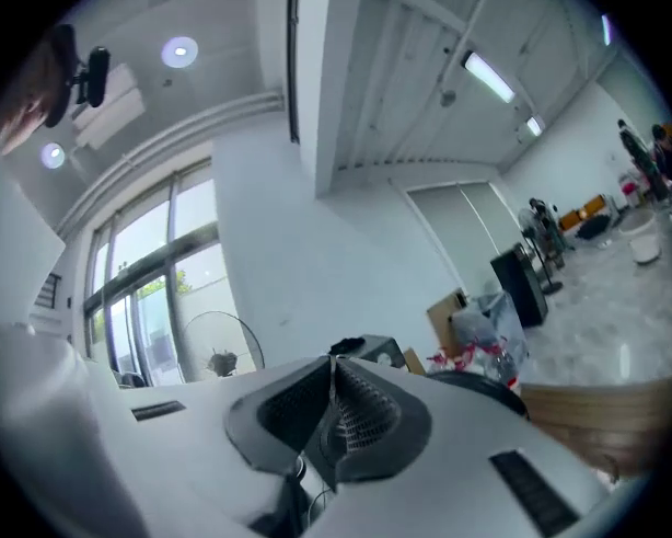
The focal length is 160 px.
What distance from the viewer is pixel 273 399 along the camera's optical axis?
6.5 centimetres

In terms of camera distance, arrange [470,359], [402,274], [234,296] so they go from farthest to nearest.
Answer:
[402,274], [234,296], [470,359]

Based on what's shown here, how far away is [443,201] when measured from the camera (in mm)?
2493

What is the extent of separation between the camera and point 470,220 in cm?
247.8

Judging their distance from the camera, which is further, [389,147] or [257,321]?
[389,147]

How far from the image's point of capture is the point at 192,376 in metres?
1.216

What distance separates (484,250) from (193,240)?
4474 millimetres

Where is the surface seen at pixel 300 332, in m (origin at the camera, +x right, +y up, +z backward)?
(-0.308, -0.549, -1.353)

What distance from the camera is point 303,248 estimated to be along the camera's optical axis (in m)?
1.619

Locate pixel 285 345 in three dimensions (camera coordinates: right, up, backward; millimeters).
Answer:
(-435, -654, -1296)

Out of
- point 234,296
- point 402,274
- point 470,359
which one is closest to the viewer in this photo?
point 470,359

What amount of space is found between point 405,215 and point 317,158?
1.267 m

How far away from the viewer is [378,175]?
2061mm

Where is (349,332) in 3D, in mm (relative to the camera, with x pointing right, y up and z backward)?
(123, -568, -1414)

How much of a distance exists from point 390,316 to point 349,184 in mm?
1628

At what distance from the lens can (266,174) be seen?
1.882 metres

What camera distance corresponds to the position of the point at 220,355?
0.975 metres

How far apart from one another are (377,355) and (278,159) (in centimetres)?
253.4

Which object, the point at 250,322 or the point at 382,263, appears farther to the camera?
the point at 382,263

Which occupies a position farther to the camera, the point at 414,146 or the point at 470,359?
the point at 414,146

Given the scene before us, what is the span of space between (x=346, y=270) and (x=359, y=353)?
959 mm

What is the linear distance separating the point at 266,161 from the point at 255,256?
145.4cm

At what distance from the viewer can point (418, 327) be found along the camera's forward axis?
1520 millimetres
